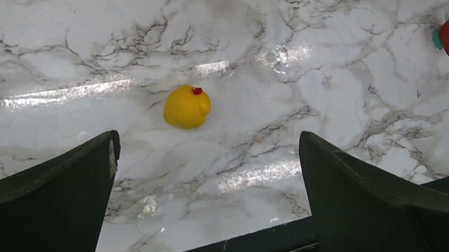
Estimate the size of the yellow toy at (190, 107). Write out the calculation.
Actual span ~ 3.8 cm
Edge pixels: (166, 102), (209, 112)
Span in pixels = sqrt((209 - 166)**2 + (112 - 102)**2) = 44 px
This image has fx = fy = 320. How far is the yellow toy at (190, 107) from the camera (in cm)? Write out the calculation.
Distance from the camera = focal length * actual span / span in pixels = 320 * 3.8 / 44 = 27.6 cm
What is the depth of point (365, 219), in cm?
8.1
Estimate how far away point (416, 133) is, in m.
0.391
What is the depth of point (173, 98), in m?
0.271
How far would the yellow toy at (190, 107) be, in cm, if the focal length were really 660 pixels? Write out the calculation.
Distance from the camera = focal length * actual span / span in pixels = 660 * 3.8 / 44 = 57.0 cm
